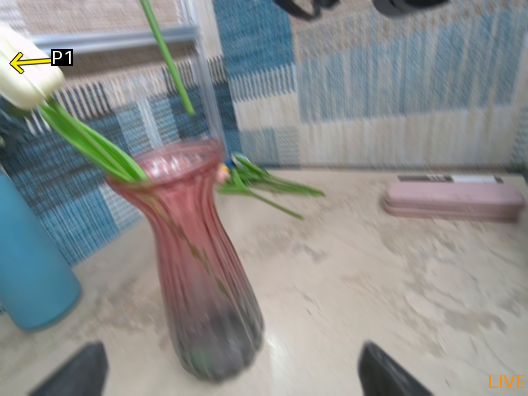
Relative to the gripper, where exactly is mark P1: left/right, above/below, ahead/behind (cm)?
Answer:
left 12.0 cm, up 9.0 cm and forward 10.5 cm
